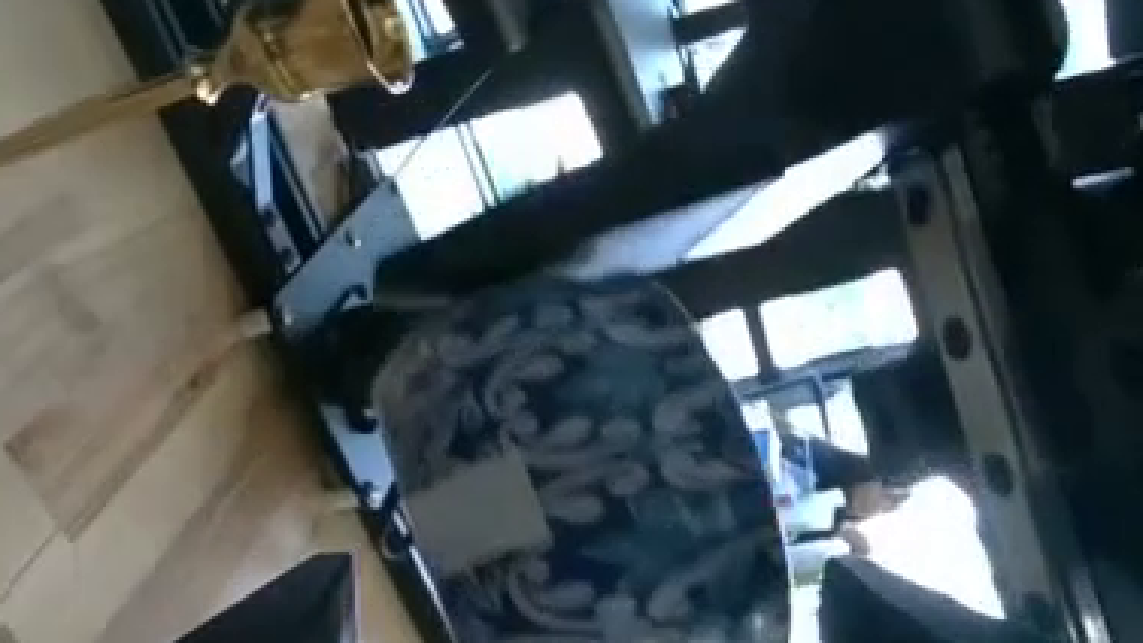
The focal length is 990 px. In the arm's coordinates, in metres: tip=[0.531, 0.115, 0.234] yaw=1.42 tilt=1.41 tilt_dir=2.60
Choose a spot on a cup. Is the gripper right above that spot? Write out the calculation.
Cup: at (586, 517)
Going straight down, the gripper lands at: (610, 591)
Offset right in the image ≈ -0.011 m
Offset up in the image ≈ 0.001 m
Image right, in the arm's axes = (cos(yaw), sin(yaw)) = (cos(1.42), sin(1.42)) = (0.150, 0.989)
Image up, in the arm's axes = (-sin(yaw), cos(yaw)) = (-0.989, 0.150)
Move = offset right × image right + offset up × image up = -0.011 × (0.150, 0.989) + 0.001 × (-0.989, 0.150) = (-0.003, -0.011) m
Goal = tip + move = (0.531, 0.115) + (-0.003, -0.011) = (0.528, 0.104) m
Distance to move = √((-0.003)² + (-0.011)²) = 0.011 m
Lined up (within 0.02 m)? 0.011 < 0.02, so yes
